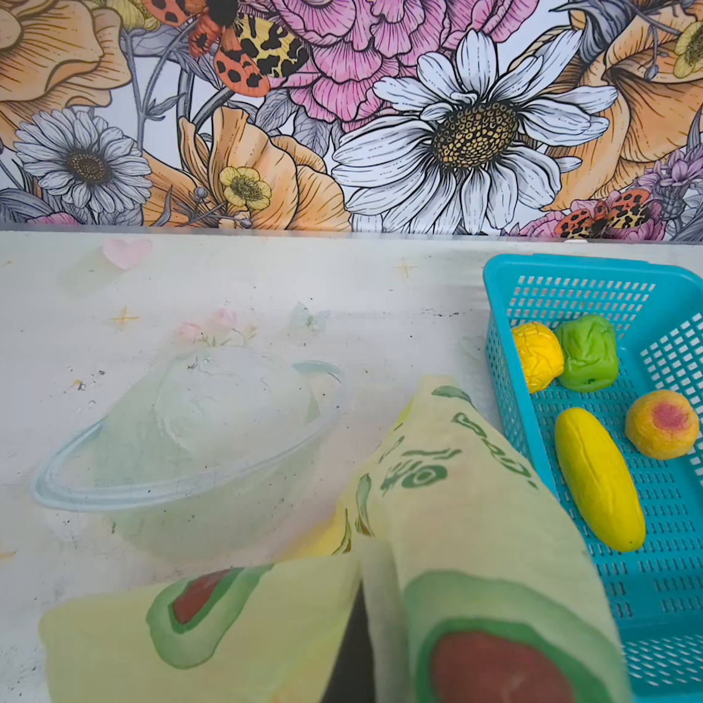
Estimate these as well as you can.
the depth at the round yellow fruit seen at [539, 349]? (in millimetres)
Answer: The camera is 413 mm from the round yellow fruit seen at [539, 349].
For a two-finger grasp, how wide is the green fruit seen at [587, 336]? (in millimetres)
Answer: About 56 mm.
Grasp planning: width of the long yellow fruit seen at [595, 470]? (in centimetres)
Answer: Approximately 5.4 cm.
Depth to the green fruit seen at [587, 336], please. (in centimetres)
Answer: I'd say 43.4 cm.
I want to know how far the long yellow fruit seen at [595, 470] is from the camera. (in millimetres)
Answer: Roughly 368 mm from the viewpoint.
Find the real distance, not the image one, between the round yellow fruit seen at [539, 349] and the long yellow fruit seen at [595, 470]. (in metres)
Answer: Approximately 0.117 m.
